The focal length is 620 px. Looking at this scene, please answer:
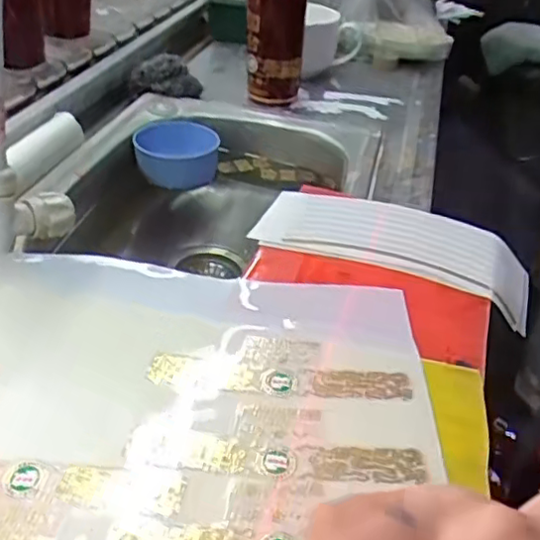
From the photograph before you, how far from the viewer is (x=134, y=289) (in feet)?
1.737

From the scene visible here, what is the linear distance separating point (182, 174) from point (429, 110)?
372 millimetres

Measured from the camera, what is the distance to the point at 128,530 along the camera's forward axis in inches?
13.82

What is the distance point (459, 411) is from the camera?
0.433 meters

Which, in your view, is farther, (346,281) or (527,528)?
(346,281)

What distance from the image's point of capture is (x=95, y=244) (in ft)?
2.749

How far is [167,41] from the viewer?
4.138ft

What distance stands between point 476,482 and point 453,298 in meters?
0.198

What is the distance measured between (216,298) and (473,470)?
9.49 inches

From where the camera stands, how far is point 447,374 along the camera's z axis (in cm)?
46.4

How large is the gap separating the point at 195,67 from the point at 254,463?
977mm

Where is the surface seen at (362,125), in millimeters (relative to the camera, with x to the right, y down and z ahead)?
(129, -203, 859)

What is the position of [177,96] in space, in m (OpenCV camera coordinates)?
(-0.131, -0.246, 0.877)

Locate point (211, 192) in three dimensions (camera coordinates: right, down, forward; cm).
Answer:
(-8.1, -10.8, 86.2)

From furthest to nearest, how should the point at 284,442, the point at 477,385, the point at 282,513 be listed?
the point at 477,385, the point at 284,442, the point at 282,513

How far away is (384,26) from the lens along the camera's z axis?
1060mm

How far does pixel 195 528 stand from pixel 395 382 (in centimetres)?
17.7

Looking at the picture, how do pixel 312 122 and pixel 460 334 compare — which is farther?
pixel 312 122

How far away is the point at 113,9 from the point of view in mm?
1079

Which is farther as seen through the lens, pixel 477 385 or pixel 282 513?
pixel 477 385

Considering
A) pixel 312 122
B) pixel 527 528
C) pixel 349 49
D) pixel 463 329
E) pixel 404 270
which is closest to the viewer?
pixel 527 528

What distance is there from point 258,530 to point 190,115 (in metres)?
0.620

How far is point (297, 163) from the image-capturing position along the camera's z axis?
85.2 centimetres
